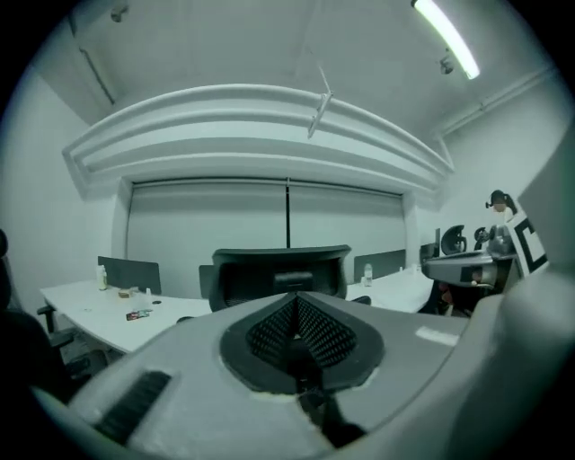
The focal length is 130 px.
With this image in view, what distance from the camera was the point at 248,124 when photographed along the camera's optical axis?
94.0 cm

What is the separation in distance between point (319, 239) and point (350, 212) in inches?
19.62

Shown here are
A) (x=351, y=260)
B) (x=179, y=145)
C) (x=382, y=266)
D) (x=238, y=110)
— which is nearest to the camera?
(x=238, y=110)

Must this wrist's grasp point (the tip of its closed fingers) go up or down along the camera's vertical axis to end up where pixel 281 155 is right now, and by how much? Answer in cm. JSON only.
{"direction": "up", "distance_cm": 70.5}

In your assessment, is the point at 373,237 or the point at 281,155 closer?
the point at 281,155

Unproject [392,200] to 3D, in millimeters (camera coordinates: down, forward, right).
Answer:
(-391, 1637, 1437)

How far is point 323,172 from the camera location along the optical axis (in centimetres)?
122.3

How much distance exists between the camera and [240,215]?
1.16 m

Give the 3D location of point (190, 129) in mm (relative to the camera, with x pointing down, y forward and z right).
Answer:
(-820, 823, -834)

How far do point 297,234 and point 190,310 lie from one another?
1.02 meters

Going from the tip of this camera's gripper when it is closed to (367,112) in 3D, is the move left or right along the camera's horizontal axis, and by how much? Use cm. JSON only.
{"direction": "right", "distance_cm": 55.0}

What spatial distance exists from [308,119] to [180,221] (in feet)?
4.38

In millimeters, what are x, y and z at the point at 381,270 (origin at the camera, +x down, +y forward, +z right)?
(400, 1104, 853)

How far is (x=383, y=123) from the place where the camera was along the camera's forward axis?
76.5 cm

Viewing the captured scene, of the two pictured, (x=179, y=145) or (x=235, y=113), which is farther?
(x=179, y=145)

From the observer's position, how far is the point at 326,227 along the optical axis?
134.9 cm

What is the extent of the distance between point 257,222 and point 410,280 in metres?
1.45

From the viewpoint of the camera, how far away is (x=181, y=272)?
3.203 ft

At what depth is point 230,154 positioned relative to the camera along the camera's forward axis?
3.376 ft

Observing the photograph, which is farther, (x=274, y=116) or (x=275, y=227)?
(x=275, y=227)

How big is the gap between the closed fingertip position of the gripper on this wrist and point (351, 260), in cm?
145.0

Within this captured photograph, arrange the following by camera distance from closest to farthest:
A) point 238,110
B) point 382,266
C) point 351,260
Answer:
point 238,110
point 382,266
point 351,260

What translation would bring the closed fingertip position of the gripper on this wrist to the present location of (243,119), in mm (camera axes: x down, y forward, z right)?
(-799, 639, -325)

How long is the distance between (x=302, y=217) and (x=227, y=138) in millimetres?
953

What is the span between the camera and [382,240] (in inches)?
59.71

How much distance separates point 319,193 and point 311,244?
0.54 meters

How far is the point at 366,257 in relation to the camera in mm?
1065
